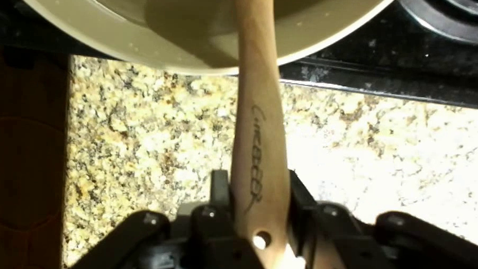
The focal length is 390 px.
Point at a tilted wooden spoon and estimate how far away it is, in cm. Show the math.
Pixel: (261, 127)
Edges: (236, 122), (283, 122)
Size in the image = 283 - 236 = 47 px
Physical size ≈ 1.9 cm
Depth = focal length · physical size / size in the image = 390 · 1.9 / 47 = 15.8 cm
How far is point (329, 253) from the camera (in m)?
0.113
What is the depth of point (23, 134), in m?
1.228
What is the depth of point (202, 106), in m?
0.375
